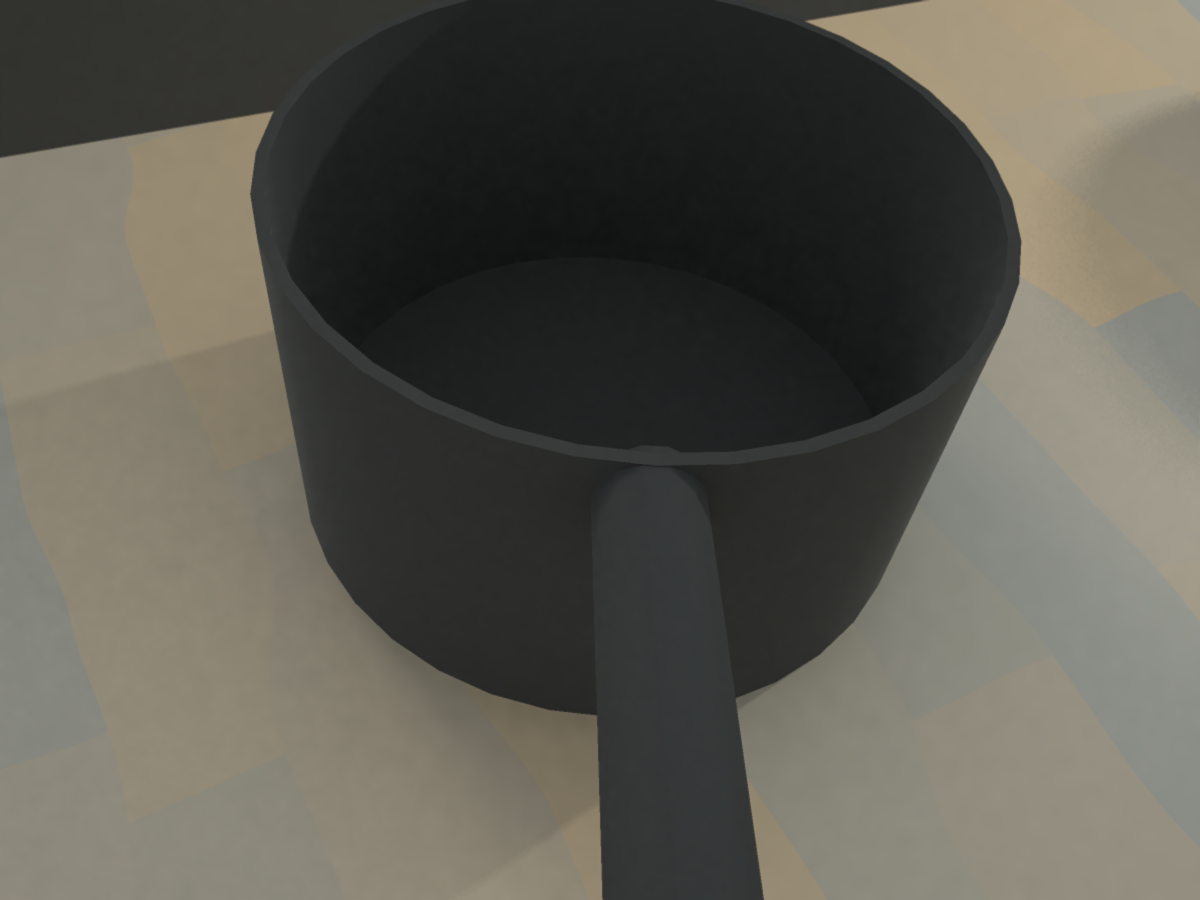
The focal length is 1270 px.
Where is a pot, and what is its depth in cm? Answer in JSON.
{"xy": [625, 312], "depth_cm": 38.7}
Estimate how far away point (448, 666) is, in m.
0.300
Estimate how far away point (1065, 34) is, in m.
0.528
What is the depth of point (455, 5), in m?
0.324
